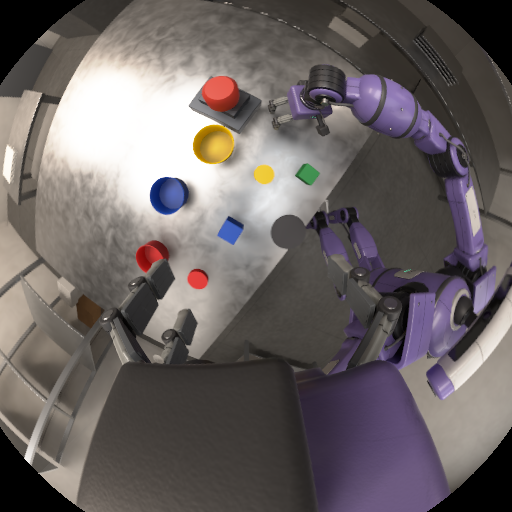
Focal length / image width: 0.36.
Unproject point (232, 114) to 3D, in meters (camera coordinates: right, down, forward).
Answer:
(-0.062, -0.375, 0.389)

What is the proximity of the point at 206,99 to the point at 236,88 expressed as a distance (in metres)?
0.076

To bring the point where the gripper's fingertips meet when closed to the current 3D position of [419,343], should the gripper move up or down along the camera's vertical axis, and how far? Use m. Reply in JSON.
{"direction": "down", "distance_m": 0.144}

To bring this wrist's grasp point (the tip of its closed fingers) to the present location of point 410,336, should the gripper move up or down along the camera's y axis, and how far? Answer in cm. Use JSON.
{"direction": "down", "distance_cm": 11.8}

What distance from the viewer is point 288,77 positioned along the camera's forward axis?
0.391 m

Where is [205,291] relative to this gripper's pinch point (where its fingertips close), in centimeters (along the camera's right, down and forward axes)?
(-20.0, 12.1, 56.3)

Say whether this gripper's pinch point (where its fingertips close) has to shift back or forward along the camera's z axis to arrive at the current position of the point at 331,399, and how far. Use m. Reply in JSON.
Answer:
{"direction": "back", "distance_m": 0.123}

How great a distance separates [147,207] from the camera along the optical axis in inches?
22.11

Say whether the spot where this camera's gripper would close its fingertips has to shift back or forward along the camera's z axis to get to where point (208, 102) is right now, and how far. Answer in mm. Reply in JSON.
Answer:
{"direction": "forward", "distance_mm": 176}

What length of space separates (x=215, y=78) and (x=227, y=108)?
3.64 inches

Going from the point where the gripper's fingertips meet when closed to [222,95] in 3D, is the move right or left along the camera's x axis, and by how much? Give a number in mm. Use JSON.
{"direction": "left", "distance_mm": 76}

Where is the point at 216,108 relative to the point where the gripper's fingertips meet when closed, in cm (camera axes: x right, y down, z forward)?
(-9.8, -39.6, 20.7)

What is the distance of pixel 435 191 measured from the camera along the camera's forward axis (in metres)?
1.336

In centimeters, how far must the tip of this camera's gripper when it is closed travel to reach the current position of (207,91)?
45.2

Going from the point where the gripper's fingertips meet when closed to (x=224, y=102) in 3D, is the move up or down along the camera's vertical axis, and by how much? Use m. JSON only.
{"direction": "up", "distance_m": 0.385}

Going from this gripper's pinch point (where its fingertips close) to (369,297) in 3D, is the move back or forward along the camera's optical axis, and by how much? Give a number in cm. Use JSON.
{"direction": "back", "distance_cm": 6.1}

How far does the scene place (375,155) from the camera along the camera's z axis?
123.1 centimetres

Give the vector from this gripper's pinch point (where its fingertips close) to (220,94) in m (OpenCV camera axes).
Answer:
(-0.080, -0.399, 0.159)

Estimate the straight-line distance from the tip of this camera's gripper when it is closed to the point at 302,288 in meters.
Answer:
1.716

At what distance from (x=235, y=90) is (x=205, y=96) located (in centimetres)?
7.3
